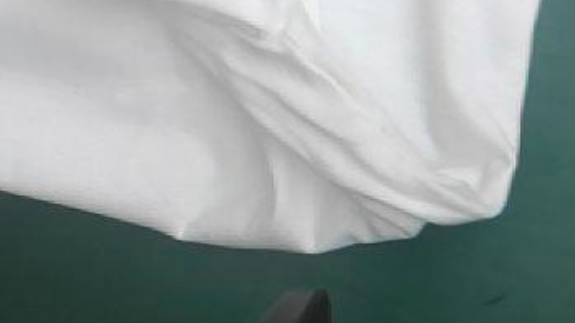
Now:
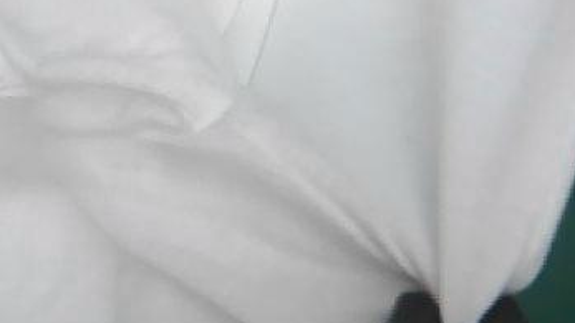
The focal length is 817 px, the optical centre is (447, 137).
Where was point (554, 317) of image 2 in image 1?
[416, 301]
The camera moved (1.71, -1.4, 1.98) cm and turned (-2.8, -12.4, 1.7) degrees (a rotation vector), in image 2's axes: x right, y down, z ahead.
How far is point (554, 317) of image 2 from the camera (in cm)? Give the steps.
In image 1: (416, 301)
Lens distortion: small
Without the rotation = (416, 301) rotated by (2.8, 12.4, -1.7) degrees = (598, 260)
Shift in y = 260 − 317 = -57 px
Pixels from centre = 260 − 137 = 123 px
Depth = (focal length × move down − pixels from centre × move ahead) / shift = (817 × (-1.4) − 123 × 1.98) / (-57) = (-1143.8 − 243.54) / (-57) = -1387.34 / (-57) = 24.3 cm
